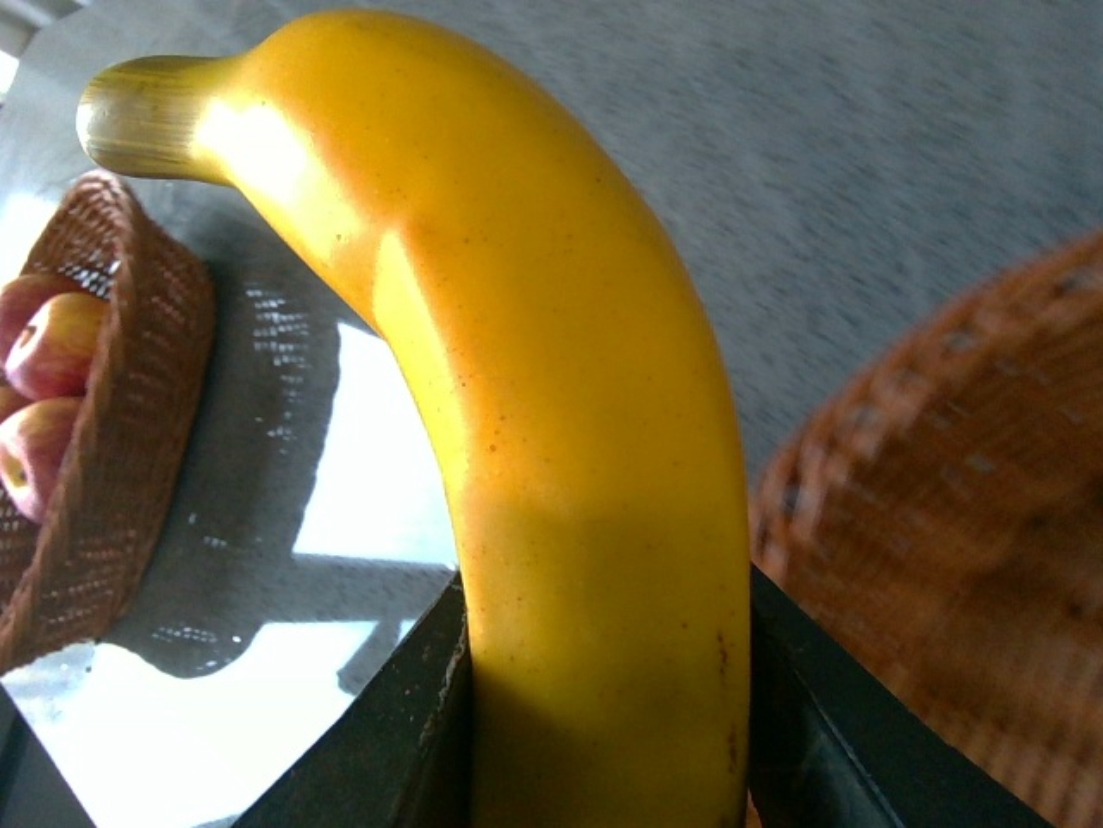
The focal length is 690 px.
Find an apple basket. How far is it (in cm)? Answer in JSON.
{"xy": [71, 570], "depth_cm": 36.3}
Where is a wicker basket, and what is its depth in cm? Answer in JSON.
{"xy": [928, 518], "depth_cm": 15.8}
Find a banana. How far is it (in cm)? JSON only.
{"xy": [431, 181], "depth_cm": 7.5}
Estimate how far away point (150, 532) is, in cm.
41.0
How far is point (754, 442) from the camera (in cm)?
23.0
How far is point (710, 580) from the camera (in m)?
0.072
